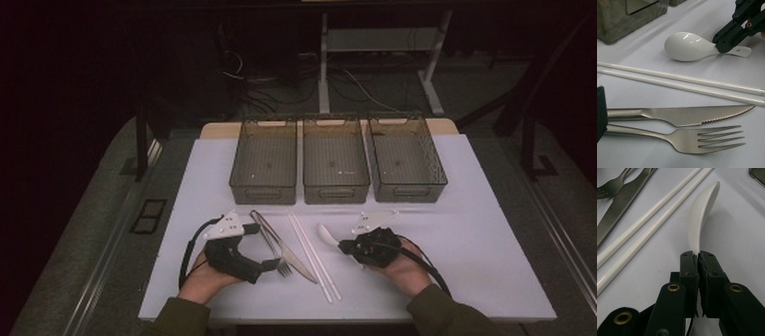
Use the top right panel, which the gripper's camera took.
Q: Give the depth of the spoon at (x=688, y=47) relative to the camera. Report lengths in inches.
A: 8 inches.
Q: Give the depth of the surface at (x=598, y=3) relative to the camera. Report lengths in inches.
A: 7 inches.
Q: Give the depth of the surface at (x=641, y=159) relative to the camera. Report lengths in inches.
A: 5 inches.
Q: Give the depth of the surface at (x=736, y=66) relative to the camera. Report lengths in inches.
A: 10 inches.
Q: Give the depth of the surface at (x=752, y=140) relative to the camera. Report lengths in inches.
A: 7 inches.
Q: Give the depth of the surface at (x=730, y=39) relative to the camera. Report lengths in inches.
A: 9 inches.
